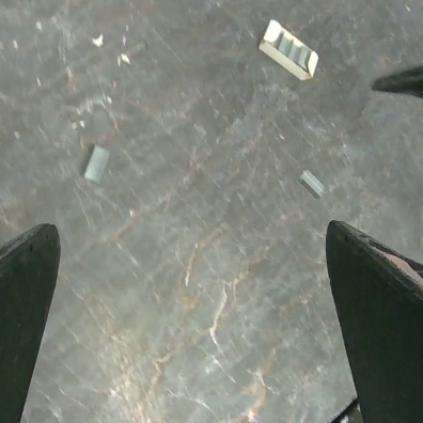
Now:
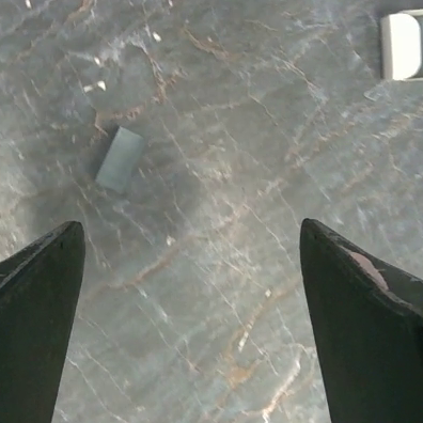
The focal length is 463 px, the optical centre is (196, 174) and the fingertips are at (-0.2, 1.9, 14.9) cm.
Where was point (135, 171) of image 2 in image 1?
[106, 171]
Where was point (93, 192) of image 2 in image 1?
[82, 183]
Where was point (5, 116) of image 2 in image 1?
[28, 140]
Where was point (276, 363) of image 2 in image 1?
[211, 294]
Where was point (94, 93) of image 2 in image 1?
[78, 128]
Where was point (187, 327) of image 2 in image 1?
[150, 269]
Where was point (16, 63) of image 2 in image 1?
[33, 111]
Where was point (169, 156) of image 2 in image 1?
[124, 162]
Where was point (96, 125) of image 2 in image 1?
[81, 145]
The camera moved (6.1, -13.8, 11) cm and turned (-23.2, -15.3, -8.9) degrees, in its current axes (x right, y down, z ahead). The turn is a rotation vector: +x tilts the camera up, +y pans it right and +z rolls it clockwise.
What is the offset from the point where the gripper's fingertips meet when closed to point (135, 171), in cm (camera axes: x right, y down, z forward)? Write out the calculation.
In image 1: (106, 171)
Lens distortion: small
Corrected for the turn = (106, 171) rotated by (23.2, 15.3, 8.9) degrees = (247, -32)
Parallax in y = -32 − 171 = -203 px
Pixels from centre = -32 − 174 = -206 px
Depth = (focal length × move down − pixels from centre × move ahead) / parallax = (463 × (-13.8) − (-206) × 11) / (-203) = (-6389.4 − (-2266)) / (-203) = -4123.4 / (-203) = 20.3 cm
Right of the camera = (x − centre x) × depth / focal length = (135 − 196) × 20.3 / 463 = -2.7 cm
Down from the camera = (y − centre y) × depth / focal length = (171 − 174) × 20.3 / 463 = -0.1 cm
From the fingertips = (right, down, depth) − fingertips = (-2.7, -0.1, 20.3) − (-0.2, 1.9, 14.9) = (-2.5, -2.0, 5.4) cm
Is that point where the fingertips would close? no
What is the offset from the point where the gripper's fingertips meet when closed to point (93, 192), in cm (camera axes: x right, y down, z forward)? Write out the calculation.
In image 1: (82, 183)
Lens distortion: small
Corrected for the turn = (82, 183) rotated by (23.2, 15.3, 8.9) degrees = (220, -21)
Parallax in y = -21 − 192 = -213 px
Pixels from centre = -21 − 174 = -195 px
Depth = (focal length × move down − pixels from centre × move ahead) / parallax = (463 × (-13.8) − (-195) × 11) / (-213) = (-6389.4 − (-2145)) / (-213) = -4244.4 / (-213) = 19.9 cm
Right of the camera = (x − centre x) × depth / focal length = (93 − 196) × 19.9 / 463 = -4.4 cm
Down from the camera = (y − centre y) × depth / focal length = (192 − 174) × 19.9 / 463 = 0.8 cm
From the fingertips = (right, down, depth) − fingertips = (-4.4, 0.8, 19.9) − (-0.2, 1.9, 14.9) = (-4.2, -1.1, 5.0) cm
Is that point where the fingertips would close? no
